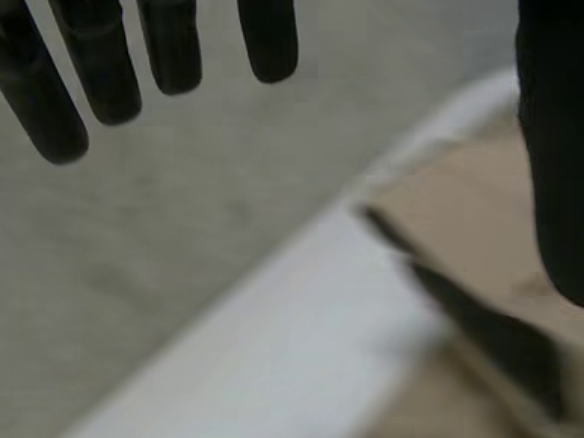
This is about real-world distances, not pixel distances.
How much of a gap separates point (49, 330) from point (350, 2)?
559 millimetres

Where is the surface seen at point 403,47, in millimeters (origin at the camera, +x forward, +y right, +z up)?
(846, 155, 238)

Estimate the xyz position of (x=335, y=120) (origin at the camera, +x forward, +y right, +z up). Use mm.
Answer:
(785, 56, 128)

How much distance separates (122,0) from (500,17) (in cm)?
58.6

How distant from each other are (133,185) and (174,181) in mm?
47

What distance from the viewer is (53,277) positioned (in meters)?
0.602

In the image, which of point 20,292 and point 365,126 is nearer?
point 20,292

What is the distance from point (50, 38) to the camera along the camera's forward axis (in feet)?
2.012

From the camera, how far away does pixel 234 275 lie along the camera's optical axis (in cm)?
69.5

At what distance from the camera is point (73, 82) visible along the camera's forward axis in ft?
2.046

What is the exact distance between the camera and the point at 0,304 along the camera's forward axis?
0.576 meters

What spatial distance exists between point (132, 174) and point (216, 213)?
0.353 feet

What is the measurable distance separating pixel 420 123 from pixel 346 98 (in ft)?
0.424

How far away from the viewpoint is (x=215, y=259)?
69.1cm

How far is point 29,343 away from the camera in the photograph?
1.924ft

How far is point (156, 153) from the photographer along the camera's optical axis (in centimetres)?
66.4

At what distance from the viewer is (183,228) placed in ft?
2.215

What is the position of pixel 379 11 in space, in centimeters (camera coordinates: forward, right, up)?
(82.9, 11.9, 28.3)

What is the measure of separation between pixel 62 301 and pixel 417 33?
59.8 cm
